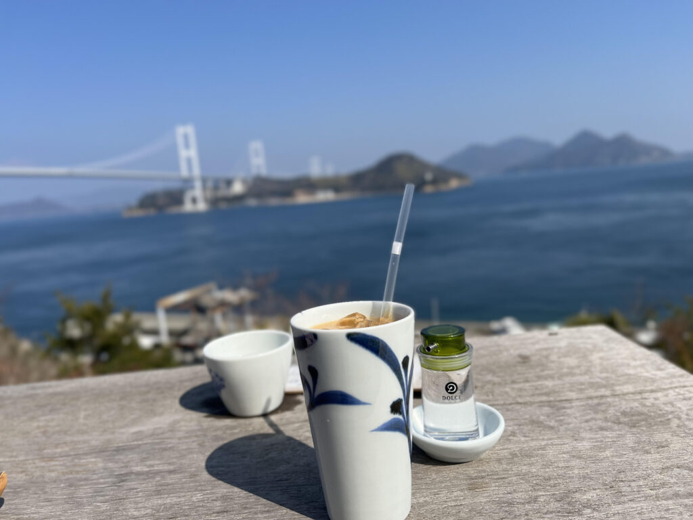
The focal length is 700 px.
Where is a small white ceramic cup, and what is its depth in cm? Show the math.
Position in the image: (250, 370)
Edge pixels: (237, 415), (260, 330)
Size in pixels = √((260 - 237)² + (415 - 330)²) = 88 px
Actual size ≈ 8.3 cm
Distance from the camera = focal length · actual size / size in pixels = 700 · 8.3 / 88 = 66.0 cm
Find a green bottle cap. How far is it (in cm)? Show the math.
Position in the image: (444, 348)
Edge pixels: (422, 342), (471, 355)
Size in pixels = √((471 - 422)² + (355 - 342)²) = 51 px
Actual size ≈ 3.8 cm
Distance from the camera = focal length · actual size / size in pixels = 700 · 3.8 / 51 = 52.2 cm
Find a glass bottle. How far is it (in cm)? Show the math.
Position in the image: (446, 384)
Edge pixels: (441, 324), (454, 439)
Size in pixels = √((454 - 441)² + (439 - 324)²) = 116 px
Actual size ≈ 8.9 cm
Distance from the camera = focal length · actual size / size in pixels = 700 · 8.9 / 116 = 53.7 cm
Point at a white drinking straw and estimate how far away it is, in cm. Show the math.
Position in the image: (396, 253)
Edge pixels: (382, 319), (409, 183)
Size in pixels = √((409 - 382)² + (319 - 183)²) = 139 px
Actual size ≈ 9.8 cm
Distance from the camera = focal length · actual size / size in pixels = 700 · 9.8 / 139 = 49.4 cm
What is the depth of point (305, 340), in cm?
45.6
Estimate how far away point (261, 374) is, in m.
0.650
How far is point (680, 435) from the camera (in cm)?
55.3
